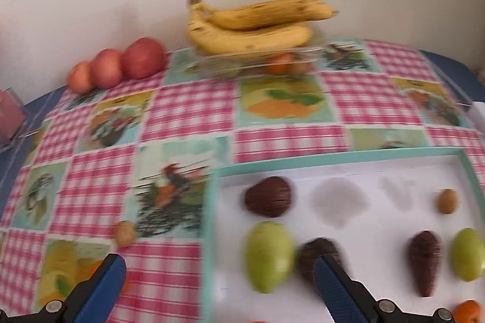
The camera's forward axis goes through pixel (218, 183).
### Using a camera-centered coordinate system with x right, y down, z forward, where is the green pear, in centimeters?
(3.5, 4.6, 15.3)

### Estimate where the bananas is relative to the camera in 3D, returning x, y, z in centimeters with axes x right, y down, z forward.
(4.4, -22.2, 26.7)

